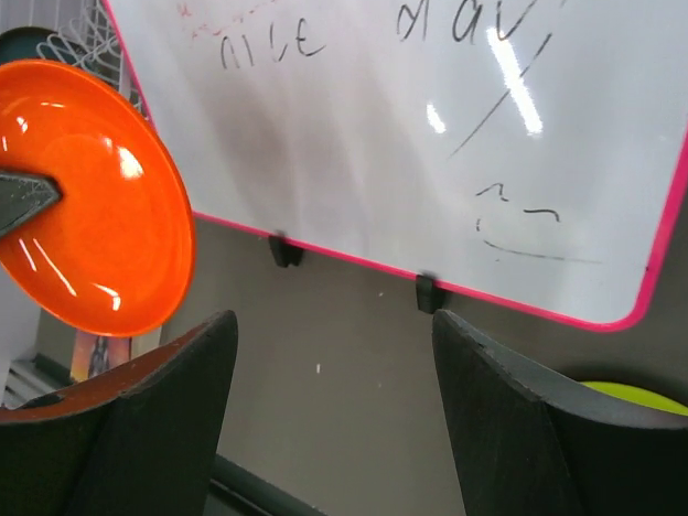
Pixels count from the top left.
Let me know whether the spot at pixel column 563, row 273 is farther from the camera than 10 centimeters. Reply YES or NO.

YES

